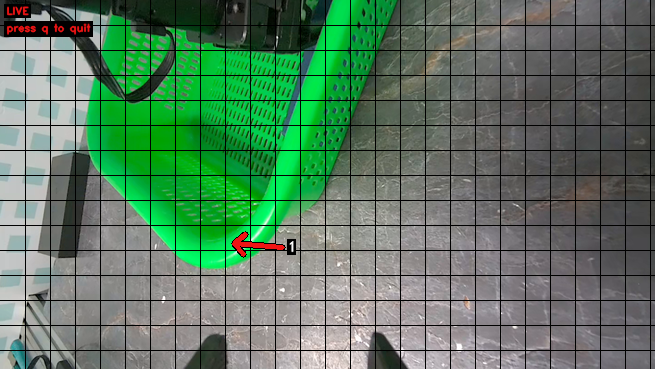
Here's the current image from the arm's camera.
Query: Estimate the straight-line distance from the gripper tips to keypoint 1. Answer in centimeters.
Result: 9.0 centimeters
